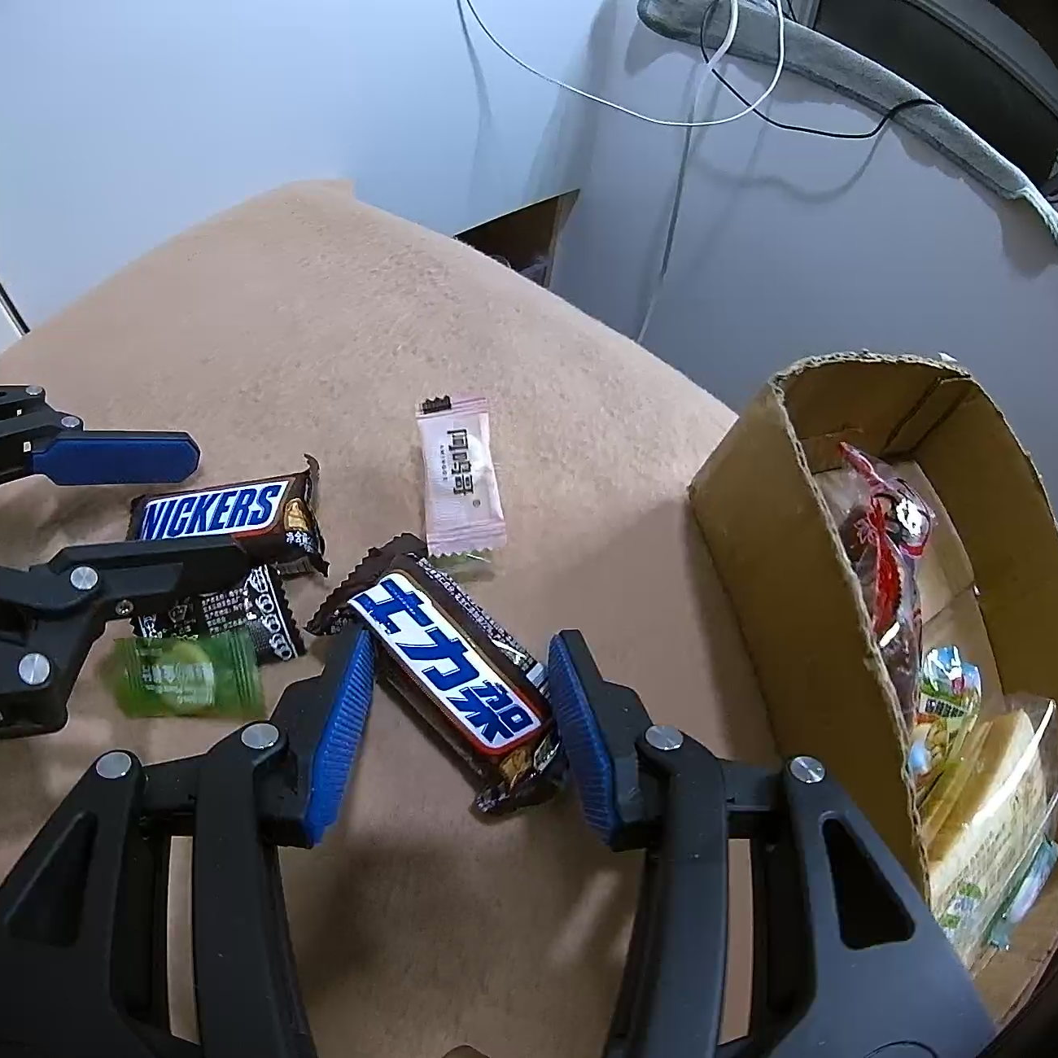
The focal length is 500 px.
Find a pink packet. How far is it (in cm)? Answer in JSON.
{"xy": [464, 509], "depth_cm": 14.2}
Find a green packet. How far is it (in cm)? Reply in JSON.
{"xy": [211, 674], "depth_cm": 12.2}
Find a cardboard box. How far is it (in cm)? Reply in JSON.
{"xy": [762, 512], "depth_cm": 11.6}
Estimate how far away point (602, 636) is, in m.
0.140
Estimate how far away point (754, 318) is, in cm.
49.0
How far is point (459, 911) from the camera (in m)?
0.102
